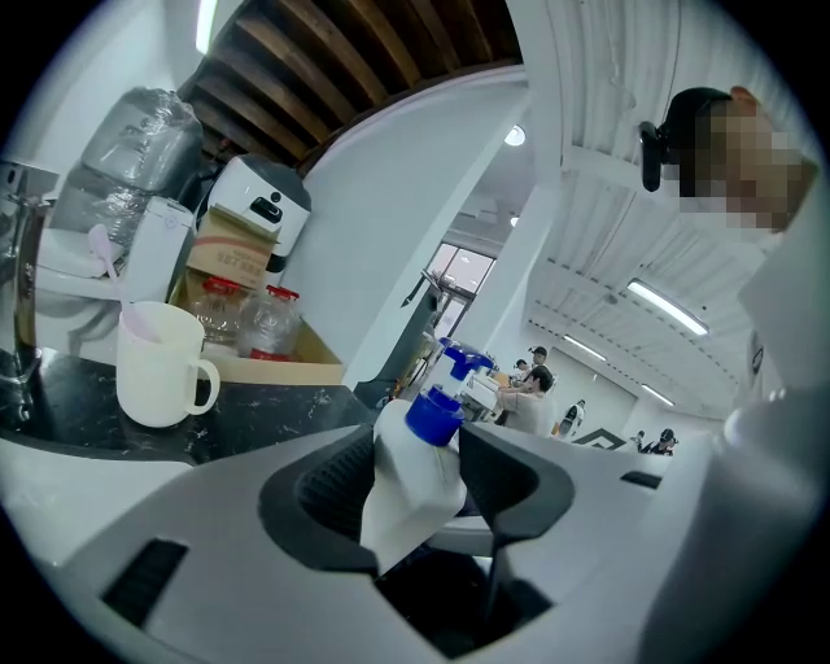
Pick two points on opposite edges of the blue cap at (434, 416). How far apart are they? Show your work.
Actual size ≈ 3.0 cm
Opposite edges: (419, 438), (449, 396)
Size in pixels = √((449 - 419)² + (438 - 396)²) = 52 px
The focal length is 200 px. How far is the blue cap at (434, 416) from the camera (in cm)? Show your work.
Depth = focal length · actual size / size in pixels = 200 · 3.0 / 52 = 11.5 cm
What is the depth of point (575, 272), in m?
2.397
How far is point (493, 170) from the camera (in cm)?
303.8
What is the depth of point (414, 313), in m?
1.269
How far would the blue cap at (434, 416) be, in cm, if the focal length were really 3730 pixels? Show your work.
Depth = focal length · actual size / size in pixels = 3730 · 3.0 / 52 = 215.2 cm
